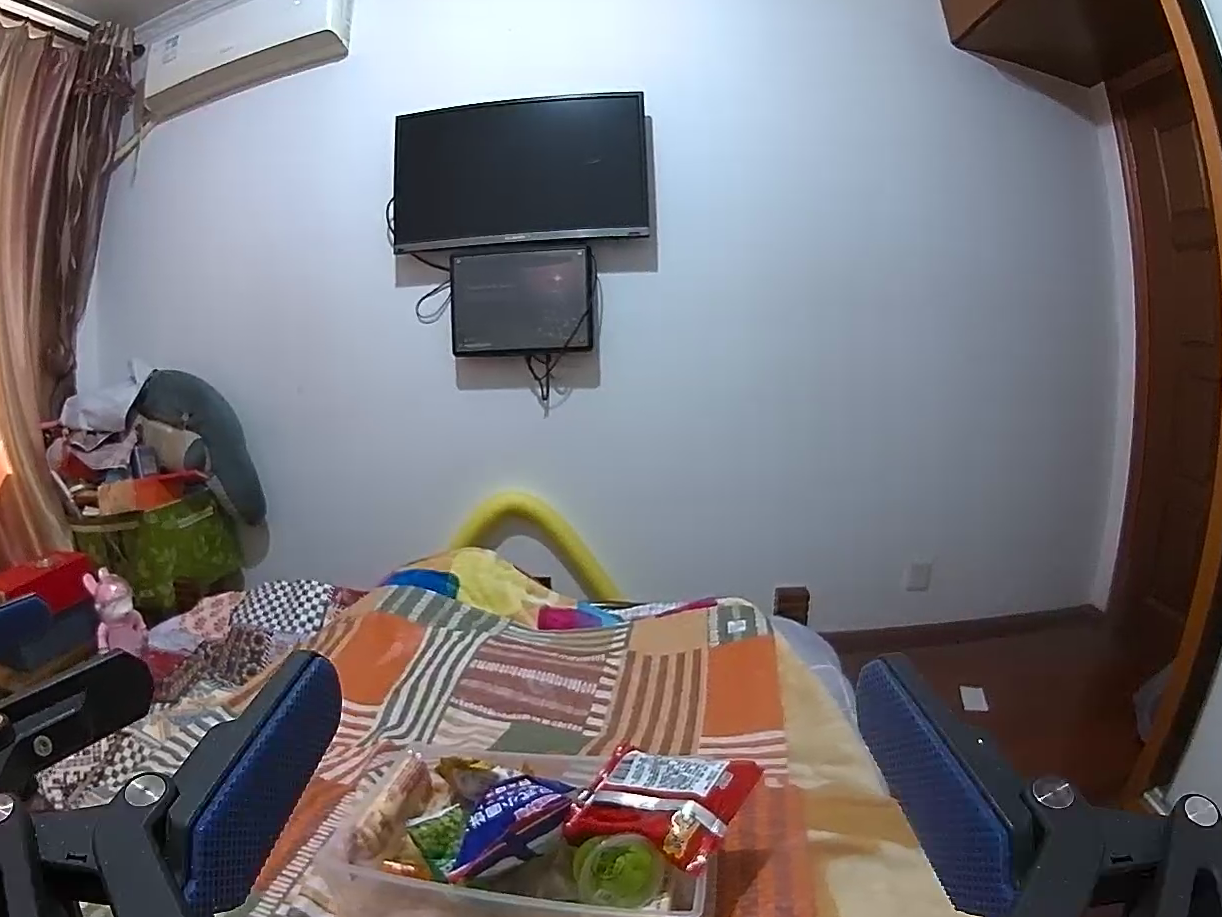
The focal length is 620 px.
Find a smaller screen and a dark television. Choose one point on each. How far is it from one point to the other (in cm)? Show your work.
Smaller screen: pixel (524, 302), depth ≈ 158.9 cm
Dark television: pixel (521, 169), depth ≈ 151.0 cm
Offset across the image ≈ 37.0 cm
Depth offset = 158.9 - 151.0 = 7.9 cm
Straight-line distance = √(offset across the image² + depth offset²) = √(37.0² + 7.9²) = 37.8 cm
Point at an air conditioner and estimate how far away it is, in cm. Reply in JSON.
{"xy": [244, 52], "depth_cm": 137.5}
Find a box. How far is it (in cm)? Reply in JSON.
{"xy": [514, 907], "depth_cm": 29.6}
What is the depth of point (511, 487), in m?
1.776
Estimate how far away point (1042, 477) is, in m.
1.666
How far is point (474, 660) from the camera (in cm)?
81.8
